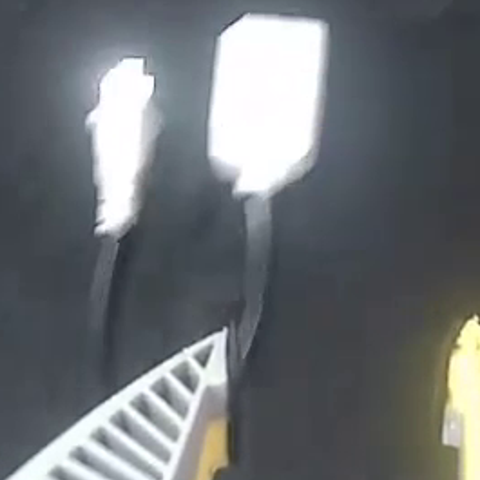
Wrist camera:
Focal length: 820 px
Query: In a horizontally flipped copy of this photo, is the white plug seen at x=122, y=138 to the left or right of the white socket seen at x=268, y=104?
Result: right
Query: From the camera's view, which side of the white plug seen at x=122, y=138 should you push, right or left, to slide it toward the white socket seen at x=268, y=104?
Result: left
